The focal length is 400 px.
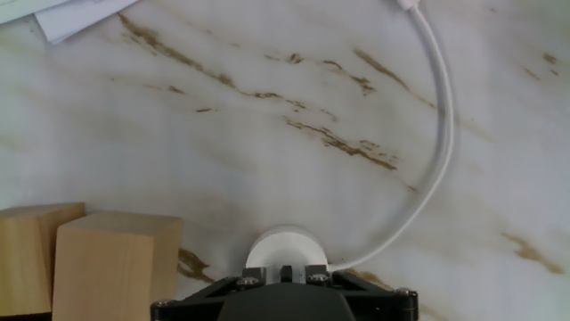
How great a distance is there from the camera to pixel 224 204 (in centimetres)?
28.7

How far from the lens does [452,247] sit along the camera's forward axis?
28.9 cm

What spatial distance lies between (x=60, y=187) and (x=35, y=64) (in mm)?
87

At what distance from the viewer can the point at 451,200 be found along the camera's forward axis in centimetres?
28.6

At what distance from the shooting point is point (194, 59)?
279 mm

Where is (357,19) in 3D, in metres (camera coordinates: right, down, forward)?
(0.047, -0.101, 0.277)

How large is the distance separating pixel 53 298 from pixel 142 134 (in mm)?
116

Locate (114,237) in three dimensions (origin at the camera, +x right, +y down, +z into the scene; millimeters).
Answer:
(-100, 41, 232)

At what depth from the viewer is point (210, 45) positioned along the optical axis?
0.914ft

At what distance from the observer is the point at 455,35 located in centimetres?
27.7

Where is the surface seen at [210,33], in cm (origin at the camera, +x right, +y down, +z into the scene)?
(-5.4, -9.1, 27.8)

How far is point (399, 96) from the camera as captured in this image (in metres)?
0.280

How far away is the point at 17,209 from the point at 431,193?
28.6cm

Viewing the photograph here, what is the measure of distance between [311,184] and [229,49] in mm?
110

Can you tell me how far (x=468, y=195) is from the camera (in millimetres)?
286

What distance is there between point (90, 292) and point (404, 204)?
0.685 ft

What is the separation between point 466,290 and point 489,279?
1.8 centimetres

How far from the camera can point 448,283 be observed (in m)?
0.291
